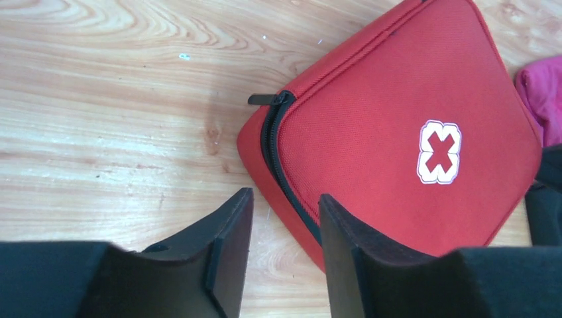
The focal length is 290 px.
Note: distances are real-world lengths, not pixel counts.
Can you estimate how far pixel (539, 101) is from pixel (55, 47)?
Roughly 59.6 centimetres.
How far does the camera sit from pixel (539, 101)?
Roughly 42.2 centimetres.
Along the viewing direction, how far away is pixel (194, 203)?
Roughly 26.7 centimetres.
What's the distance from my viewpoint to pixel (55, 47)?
Roughly 22.6 centimetres.
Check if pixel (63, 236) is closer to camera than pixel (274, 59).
Yes.
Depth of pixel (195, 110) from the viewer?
Roughly 26.7 centimetres.
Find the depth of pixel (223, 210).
Roughly 11.3 centimetres.
